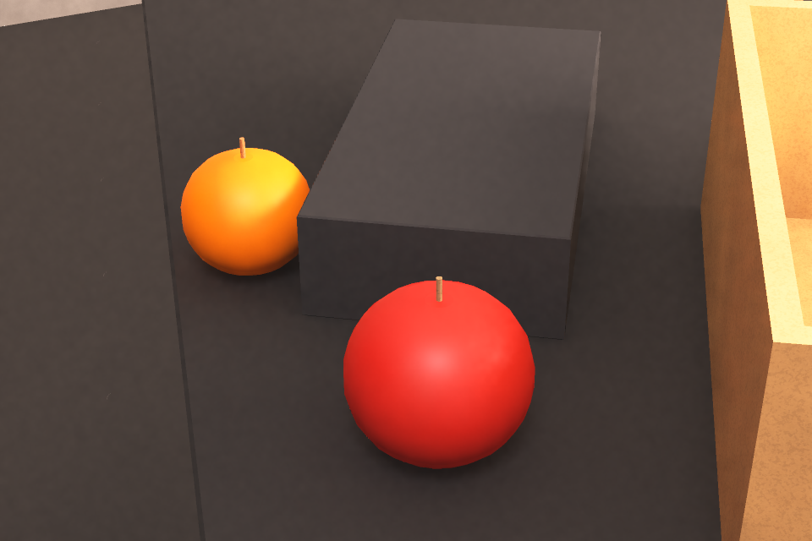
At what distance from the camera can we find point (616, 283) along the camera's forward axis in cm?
66.3

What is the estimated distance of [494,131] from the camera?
2.240 ft

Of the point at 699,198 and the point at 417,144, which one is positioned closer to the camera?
the point at 417,144

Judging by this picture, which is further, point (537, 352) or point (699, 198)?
point (699, 198)

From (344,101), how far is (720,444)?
0.39 meters

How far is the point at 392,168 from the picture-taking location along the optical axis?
25.56 inches

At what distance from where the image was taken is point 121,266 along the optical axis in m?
2.23

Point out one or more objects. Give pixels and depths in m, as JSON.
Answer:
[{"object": "box", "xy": [457, 172], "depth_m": 0.646}]

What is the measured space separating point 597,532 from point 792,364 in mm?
130

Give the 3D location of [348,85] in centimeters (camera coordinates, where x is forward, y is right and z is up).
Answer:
(86.6, -3.8, 12.0)

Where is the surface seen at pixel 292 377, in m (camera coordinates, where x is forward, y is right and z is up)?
(0.599, -0.051, -0.048)

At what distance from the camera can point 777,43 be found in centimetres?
66.1

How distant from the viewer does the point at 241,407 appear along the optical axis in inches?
22.86

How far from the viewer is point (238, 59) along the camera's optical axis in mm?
904

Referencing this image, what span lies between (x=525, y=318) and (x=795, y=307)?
0.20 metres

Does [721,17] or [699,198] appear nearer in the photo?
[699,198]

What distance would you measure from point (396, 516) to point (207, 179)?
0.675 ft

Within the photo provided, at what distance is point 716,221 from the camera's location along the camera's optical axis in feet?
2.06
